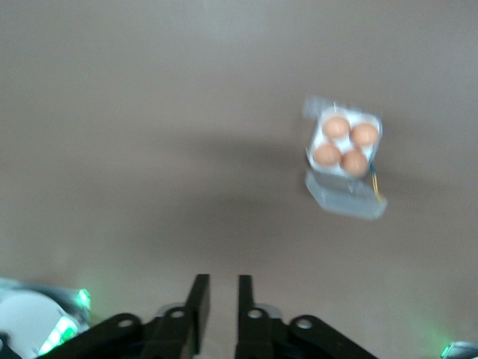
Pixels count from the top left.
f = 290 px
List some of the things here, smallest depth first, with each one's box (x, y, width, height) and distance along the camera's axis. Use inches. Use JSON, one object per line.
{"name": "brown egg", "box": [351, 123, 28, 24], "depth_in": 17.3}
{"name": "brown egg", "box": [323, 114, 27, 24], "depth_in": 17.5}
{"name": "brown egg", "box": [313, 144, 28, 23], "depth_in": 17.7}
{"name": "brown egg", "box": [341, 150, 27, 27], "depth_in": 17.8}
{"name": "clear plastic egg carton", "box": [304, 99, 78, 79], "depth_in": 18.4}

